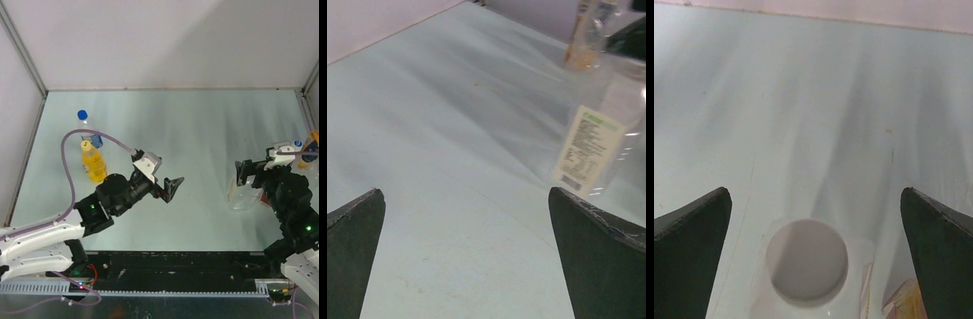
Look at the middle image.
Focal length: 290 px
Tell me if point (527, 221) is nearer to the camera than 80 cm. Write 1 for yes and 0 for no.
1
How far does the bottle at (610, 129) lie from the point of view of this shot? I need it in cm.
30.2 cm
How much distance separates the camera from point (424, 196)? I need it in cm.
40.5 cm
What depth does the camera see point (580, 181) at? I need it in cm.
37.0 cm
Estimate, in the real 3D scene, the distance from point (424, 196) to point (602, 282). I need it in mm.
339 mm
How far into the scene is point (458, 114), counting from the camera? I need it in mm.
510 mm
